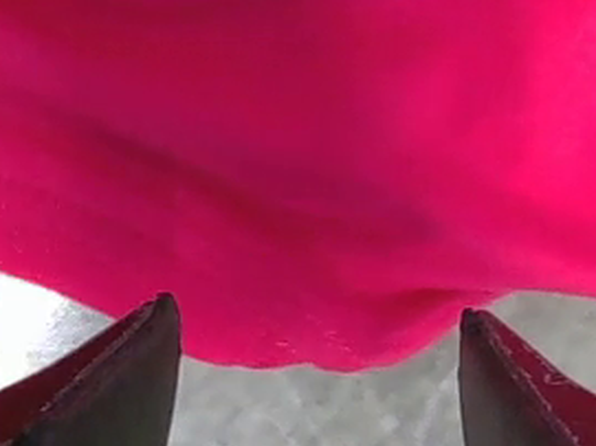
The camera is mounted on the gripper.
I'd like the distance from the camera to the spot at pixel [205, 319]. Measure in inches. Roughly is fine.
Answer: The camera sees the spot at pixel [205, 319] at a depth of 7 inches.
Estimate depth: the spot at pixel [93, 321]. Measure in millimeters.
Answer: From the lens, the spot at pixel [93, 321] is about 174 millimeters away.
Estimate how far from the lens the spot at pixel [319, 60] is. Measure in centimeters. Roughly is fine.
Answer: The z-distance from the camera to the spot at pixel [319, 60] is 16 centimeters.
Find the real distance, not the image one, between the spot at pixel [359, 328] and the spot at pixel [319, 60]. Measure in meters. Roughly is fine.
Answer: The spot at pixel [359, 328] and the spot at pixel [319, 60] sit about 0.06 meters from each other.
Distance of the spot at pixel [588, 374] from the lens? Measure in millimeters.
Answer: Looking through the camera, the spot at pixel [588, 374] is about 221 millimeters away.
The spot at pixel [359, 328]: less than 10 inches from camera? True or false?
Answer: True.
